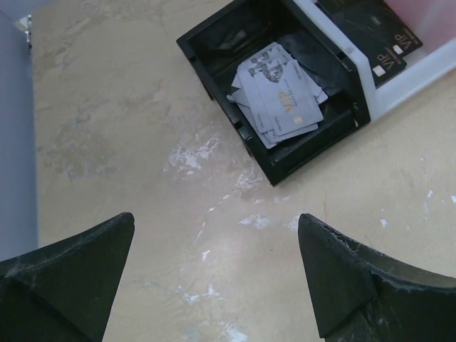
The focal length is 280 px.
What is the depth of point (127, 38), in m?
0.410
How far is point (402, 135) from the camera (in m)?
0.299
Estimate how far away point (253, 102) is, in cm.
32.4
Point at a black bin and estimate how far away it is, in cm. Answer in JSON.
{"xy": [263, 21], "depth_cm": 33.1}
